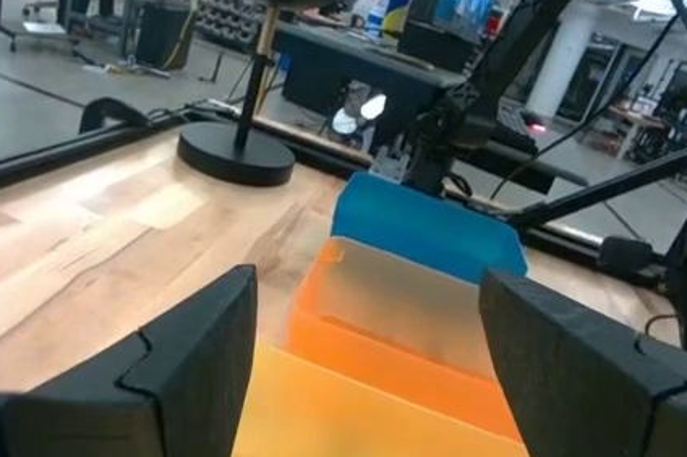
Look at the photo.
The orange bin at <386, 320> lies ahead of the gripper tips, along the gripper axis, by 216 millimetres.
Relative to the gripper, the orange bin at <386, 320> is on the right.
